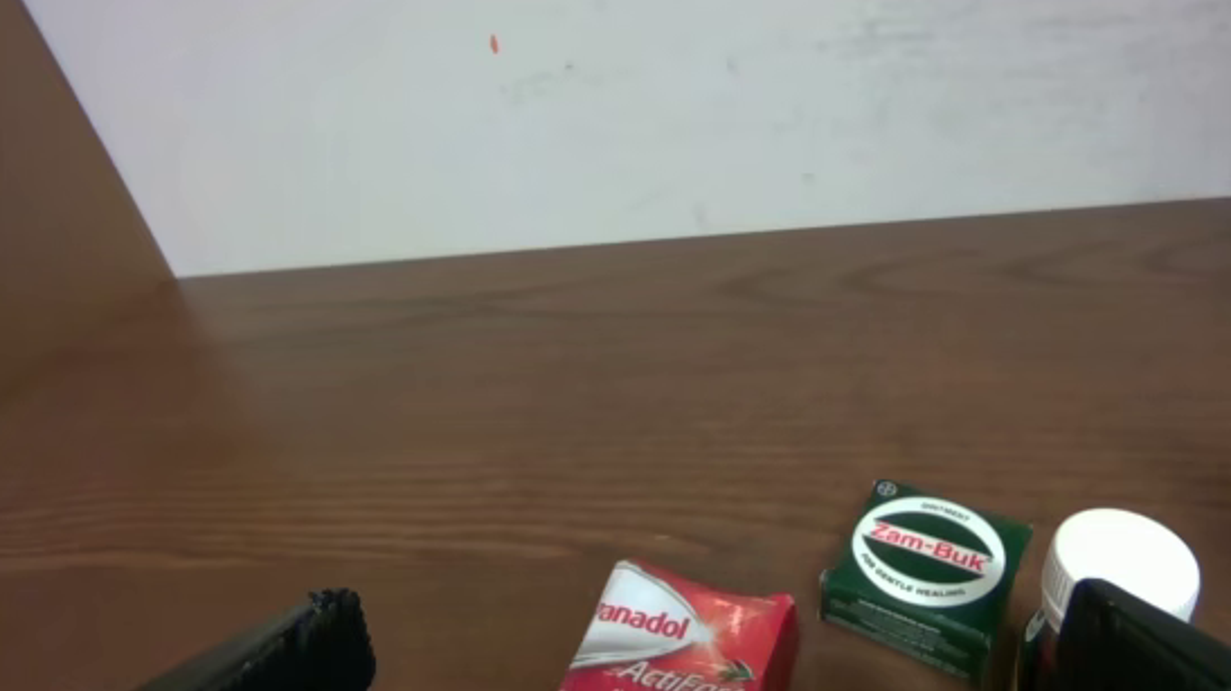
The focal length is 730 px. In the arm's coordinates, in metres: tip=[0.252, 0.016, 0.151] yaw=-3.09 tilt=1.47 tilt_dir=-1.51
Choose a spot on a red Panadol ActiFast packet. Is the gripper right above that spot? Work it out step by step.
Red Panadol ActiFast packet: at (671, 678)
Where the gripper would land: below the image
Error right in the image ≈ -0.018 m
Error up in the image ≈ 0.081 m
Image right, in the arm's axes = (cos(yaw), sin(yaw)) = (cos(-3.09), sin(-3.09)) = (-0.999, -0.052)
Image up, in the arm's axes = (-sin(yaw), cos(yaw)) = (0.052, -0.999)
Move = error right · image right + error up · image up = -0.018 · (-0.999, -0.052) + 0.081 · (0.052, -0.999) = (0.022, -0.080) m
Target = tip + move = (0.252, 0.016) + (0.022, -0.080) = (0.274, -0.064) m
Distance to move = √(0.022² + (-0.080)²) = 0.083 m
Lined up (within 0.02 m)? 0.083 ≥ 0.02, so no
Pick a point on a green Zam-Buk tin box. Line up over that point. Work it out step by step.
Green Zam-Buk tin box: at (928, 577)
Where the gripper would land: below the image
Error right in the image ≈ 0.074 m
Error up in the image ≈ 0.122 m
Image right, in the arm's axes = (cos(yaw), sin(yaw)) = (cos(-3.09), sin(-3.09)) = (-0.999, -0.052)
Image up, in the arm's axes = (-sin(yaw), cos(yaw)) = (0.052, -0.999)
Move = error right · image right + error up · image up = 0.074 · (-0.999, -0.052) + 0.122 · (0.052, -0.999) = (-0.068, -0.126) m
Target = tip + move = (0.252, 0.016) + (-0.068, -0.126) = (0.184, -0.110) m
Distance to move = √((-0.068)² + (-0.126)²) = 0.143 m
Already lined up (within 0.02 m)? 0.143 ≥ 0.02, so no
